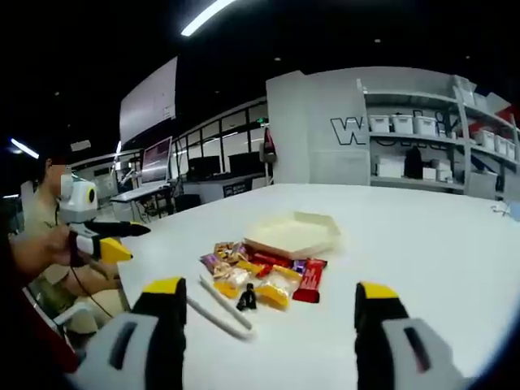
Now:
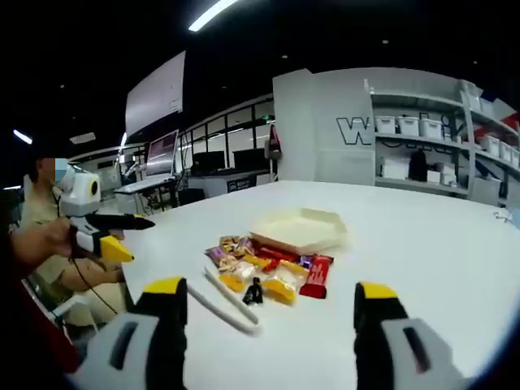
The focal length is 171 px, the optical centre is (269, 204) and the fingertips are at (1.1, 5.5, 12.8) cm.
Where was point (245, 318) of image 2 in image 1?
[239, 324]
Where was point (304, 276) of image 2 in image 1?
[297, 281]
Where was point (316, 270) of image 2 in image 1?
[309, 275]
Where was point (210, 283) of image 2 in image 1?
[204, 290]
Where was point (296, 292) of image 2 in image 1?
[289, 298]
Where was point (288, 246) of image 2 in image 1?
[280, 251]
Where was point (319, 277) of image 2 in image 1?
[312, 281]
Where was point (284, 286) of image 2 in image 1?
[277, 291]
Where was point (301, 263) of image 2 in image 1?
[295, 268]
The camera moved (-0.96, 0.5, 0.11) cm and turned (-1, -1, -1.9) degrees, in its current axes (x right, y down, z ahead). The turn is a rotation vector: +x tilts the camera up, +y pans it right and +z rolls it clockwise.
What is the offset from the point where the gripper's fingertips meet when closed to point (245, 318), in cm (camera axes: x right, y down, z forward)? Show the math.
In image 1: (239, 324)
Lens distortion: too large to triangulate
Depth by eye ~ 16.7 cm
Right of the camera ~ -2.8 cm
Down from the camera ~ 13.5 cm
From the fingertips = (right, down, depth) - fingertips = (-2.8, 13.5, 16.7) - (1.1, 5.5, 12.8) = (-3.9, 8.0, 3.9) cm
Would the fingertips close on that exact spot? no
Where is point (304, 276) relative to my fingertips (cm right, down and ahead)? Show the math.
In image 1: (297, 281)
Lens distortion: small
Without the rotation = (297, 281) rotated by (1, 1, 1.9) degrees = (297, 279)
Disparity in x = 297 - 304 = -7 px, too small to triangulate
Depth by eye ~ 23.2 cm
Right of the camera ~ 5.2 cm
Down from the camera ~ 10.7 cm
From the fingertips = (right, down, depth) - fingertips = (5.2, 10.7, 23.2) - (1.1, 5.5, 12.8) = (4.1, 5.2, 10.4) cm
Would the fingertips close on that exact spot? no
